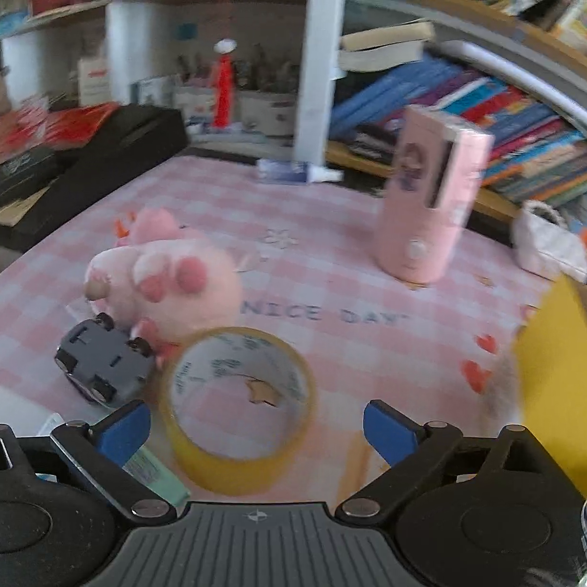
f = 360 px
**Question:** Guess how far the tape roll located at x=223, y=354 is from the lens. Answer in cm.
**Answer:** 22.4 centimeters

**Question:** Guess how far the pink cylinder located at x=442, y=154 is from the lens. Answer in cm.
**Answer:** 23.9 centimeters

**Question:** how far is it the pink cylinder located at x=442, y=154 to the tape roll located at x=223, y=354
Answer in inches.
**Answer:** 9.1 inches

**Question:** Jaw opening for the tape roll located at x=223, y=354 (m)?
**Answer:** 0.079 meters

